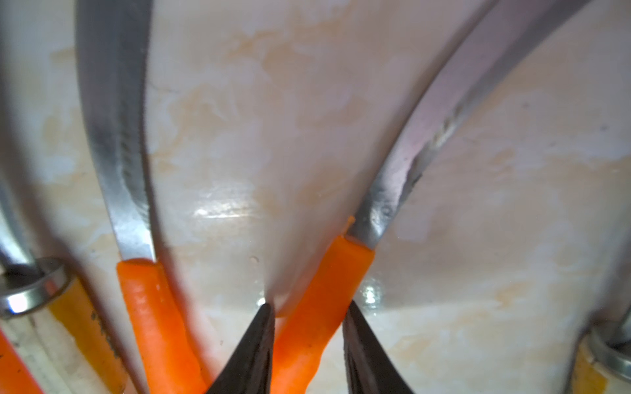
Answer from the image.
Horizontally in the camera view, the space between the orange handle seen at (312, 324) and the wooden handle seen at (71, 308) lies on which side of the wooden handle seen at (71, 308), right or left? right
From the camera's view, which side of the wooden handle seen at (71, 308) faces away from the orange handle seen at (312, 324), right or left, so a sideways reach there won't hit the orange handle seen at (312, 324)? left
